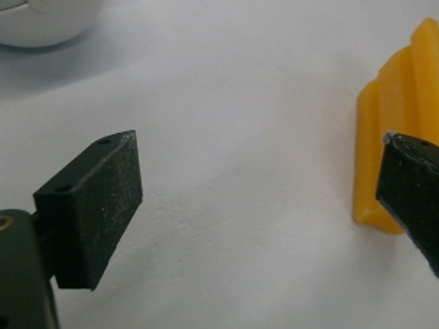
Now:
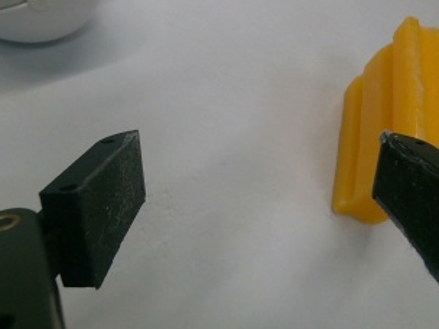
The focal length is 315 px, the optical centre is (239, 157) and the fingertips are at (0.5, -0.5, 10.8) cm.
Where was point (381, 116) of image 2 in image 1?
[404, 120]
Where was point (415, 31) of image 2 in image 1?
[435, 32]
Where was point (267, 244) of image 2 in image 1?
[287, 256]
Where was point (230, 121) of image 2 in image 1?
[241, 128]
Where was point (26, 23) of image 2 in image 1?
[27, 26]
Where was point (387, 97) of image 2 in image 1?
[410, 100]
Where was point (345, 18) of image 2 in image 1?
[354, 23]
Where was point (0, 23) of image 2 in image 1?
out of view
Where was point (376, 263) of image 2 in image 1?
[402, 276]
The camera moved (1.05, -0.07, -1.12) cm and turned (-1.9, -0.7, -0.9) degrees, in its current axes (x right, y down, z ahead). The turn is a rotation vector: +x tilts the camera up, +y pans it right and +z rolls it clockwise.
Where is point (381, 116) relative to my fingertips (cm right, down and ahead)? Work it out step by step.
In image 1: (404, 120)
Lens distortion: small
With the camera's turn undone = (404, 120) rotated by (1.9, 0.7, 0.9) degrees = (410, 112)
Shift in x = 410 − 381 = 29 px
Pixels from centre = 410 − 239 = 171 px
Depth = (focal length × move right − pixels from centre × move ahead) ÷ shift = (315 × 1.05 − 171 × (-1.12)) ÷ 29 = (330.75 − (-191.52)) ÷ 29 = 522.27 ÷ 29 = 18.0 cm
Right of the camera = (x − centre x) × depth ÷ focal length = (381 − 239) × 18.0 ÷ 315 = 8.1 cm
Down from the camera = (y − centre y) × depth ÷ focal length = (116 − 157) × 18.0 ÷ 315 = -2.3 cm
Offset = (right, down, depth) − fingertips = (8.1, -2.3, 18.0) − (0.5, -0.5, 10.8) = (7.6, -1.8, 7.2) cm
Between the fingers? no
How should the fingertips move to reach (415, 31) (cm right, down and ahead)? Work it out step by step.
In image 1: (435, 32)
Lens distortion: small
With the camera's turn undone = (435, 32) rotated by (1.9, 0.7, 0.9) degrees = (445, 22)
Shift in x = 445 − 415 = 30 px
Pixels from centre = 445 − 239 = 206 px
Depth = (focal length × move right − pixels from centre × move ahead) ÷ shift = (315 × 1.05 − 206 × (-1.12)) ÷ 30 = (330.75 − (-230.72)) ÷ 30 = 561.47 ÷ 30 = 18.7 cm
Right of the camera = (x − centre x) × depth ÷ focal length = (415 − 239) × 18.7 ÷ 315 = 10.4 cm
Down from the camera = (y − centre y) × depth ÷ focal length = (31 − 157) × 18.7 ÷ 315 = -7.5 cm
Offset = (right, down, depth) − fingertips = (10.4, -7.5, 18.7) − (0.5, -0.5, 10.8) = (9.9, -7.0, 7.9) cm
Between the fingers? no
